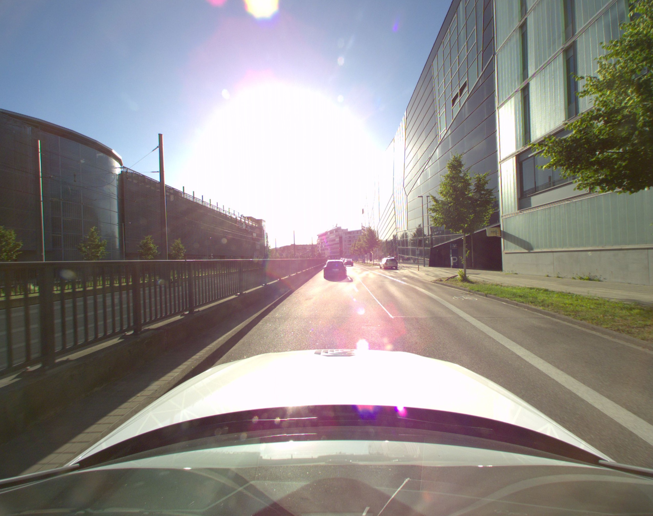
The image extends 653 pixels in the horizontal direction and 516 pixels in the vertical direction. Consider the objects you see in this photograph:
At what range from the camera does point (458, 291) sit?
1060 centimetres

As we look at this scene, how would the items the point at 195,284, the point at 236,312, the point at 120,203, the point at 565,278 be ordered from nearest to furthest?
the point at 195,284
the point at 236,312
the point at 565,278
the point at 120,203

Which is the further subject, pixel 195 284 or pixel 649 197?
pixel 649 197

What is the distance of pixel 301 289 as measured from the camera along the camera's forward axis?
11678 mm

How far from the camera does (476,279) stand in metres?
13.8

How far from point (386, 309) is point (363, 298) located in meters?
1.98

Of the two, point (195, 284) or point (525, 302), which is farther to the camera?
point (525, 302)

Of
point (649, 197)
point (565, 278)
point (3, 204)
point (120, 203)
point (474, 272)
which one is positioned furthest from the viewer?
point (120, 203)

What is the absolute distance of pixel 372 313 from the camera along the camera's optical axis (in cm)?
661

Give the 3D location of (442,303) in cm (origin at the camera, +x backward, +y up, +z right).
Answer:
(-785, -149, 357)

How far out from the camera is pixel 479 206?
1251cm

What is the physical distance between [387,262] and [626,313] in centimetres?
2562

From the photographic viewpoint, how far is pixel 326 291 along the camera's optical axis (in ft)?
36.9

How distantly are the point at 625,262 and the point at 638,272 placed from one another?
0.56 metres

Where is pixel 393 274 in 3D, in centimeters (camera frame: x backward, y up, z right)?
(-2066, -149, 524)

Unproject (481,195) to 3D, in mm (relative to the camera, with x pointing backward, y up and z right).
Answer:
(-12433, 3047, 7635)

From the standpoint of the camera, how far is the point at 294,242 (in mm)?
65756

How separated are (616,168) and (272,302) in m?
8.87

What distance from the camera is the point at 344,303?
813 centimetres

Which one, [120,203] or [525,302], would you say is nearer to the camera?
[525,302]

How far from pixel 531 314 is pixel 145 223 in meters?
73.6

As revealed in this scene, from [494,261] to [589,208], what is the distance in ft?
46.4

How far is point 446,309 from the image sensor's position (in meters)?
6.99
